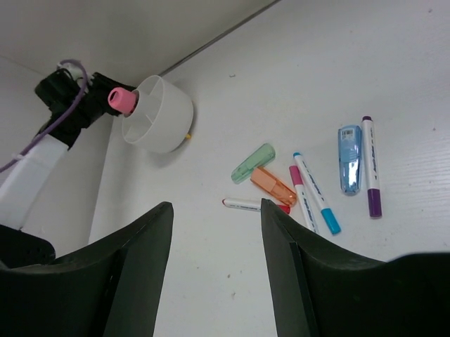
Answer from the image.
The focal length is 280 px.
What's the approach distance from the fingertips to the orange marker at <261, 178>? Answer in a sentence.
Projected onto the approach axis, the distance from the fingertips to the orange marker at <261, 178> comes to 17.6 centimetres.
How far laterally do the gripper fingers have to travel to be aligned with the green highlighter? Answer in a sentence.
For the fingers to line up with the green highlighter, the hand should shift 6.3 centimetres to the right.
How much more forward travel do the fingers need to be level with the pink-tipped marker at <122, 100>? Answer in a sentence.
The forward offset of the pink-tipped marker at <122, 100> from the gripper's fingertips along the approach axis is 35.0 centimetres.
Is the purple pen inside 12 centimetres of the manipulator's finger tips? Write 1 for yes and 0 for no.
0
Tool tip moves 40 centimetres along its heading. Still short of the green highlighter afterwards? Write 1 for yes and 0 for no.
0
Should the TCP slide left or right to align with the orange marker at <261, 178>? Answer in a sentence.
Relative to my fingers, the orange marker at <261, 178> is on my right.
